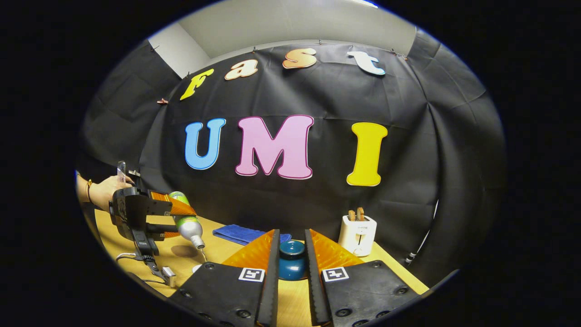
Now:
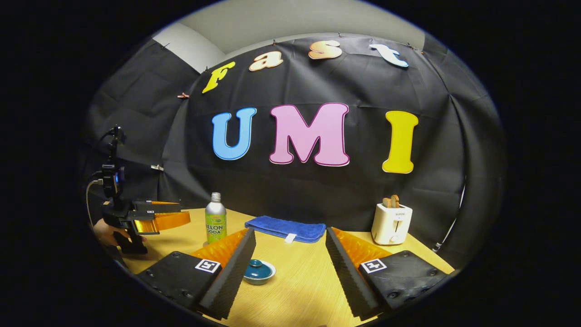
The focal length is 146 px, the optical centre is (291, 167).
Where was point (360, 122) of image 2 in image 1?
[325, 134]
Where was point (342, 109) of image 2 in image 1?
[307, 122]
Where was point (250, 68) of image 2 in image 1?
[226, 77]
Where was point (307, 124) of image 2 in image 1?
[272, 137]
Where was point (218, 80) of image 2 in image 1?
[195, 87]
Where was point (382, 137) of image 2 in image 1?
[347, 150]
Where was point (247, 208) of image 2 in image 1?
[216, 216]
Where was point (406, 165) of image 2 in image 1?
[372, 178]
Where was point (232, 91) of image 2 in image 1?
[206, 99]
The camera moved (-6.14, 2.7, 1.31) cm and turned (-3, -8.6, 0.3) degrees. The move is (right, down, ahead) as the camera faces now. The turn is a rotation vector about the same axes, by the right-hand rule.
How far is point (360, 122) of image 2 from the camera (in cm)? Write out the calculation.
Match in image 1: (325, 134)
Lens distortion: too large to triangulate
Estimated depth ≈ 52.9 cm
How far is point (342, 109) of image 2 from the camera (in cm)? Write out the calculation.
Match in image 1: (307, 122)
Lens distortion: too large to triangulate
Estimated depth ≈ 55.7 cm
